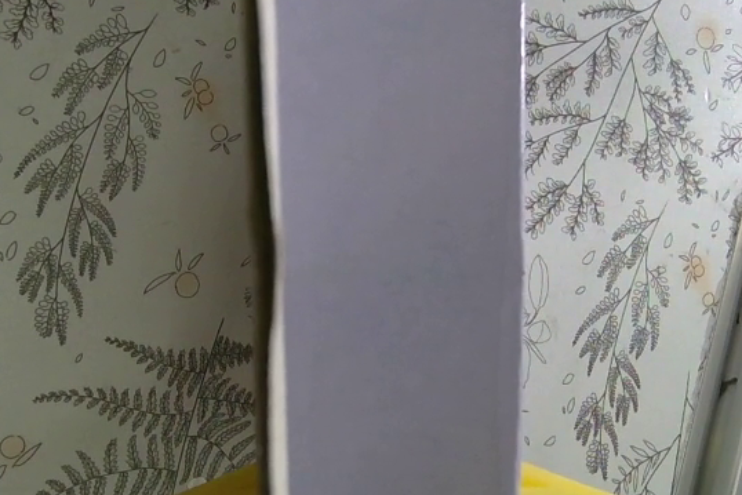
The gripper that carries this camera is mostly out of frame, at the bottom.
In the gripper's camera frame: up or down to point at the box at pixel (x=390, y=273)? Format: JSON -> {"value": "up"}
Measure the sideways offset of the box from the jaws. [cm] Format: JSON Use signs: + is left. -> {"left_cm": 0.1}
